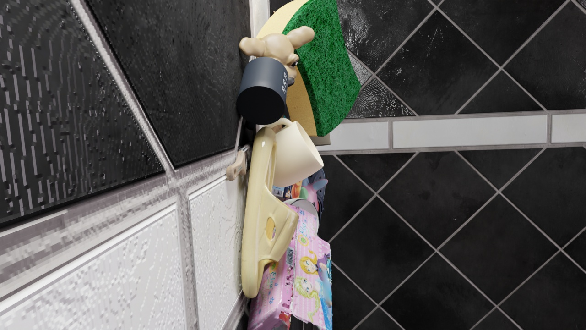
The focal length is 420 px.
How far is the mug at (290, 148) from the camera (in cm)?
74.5
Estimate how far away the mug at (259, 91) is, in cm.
64.6
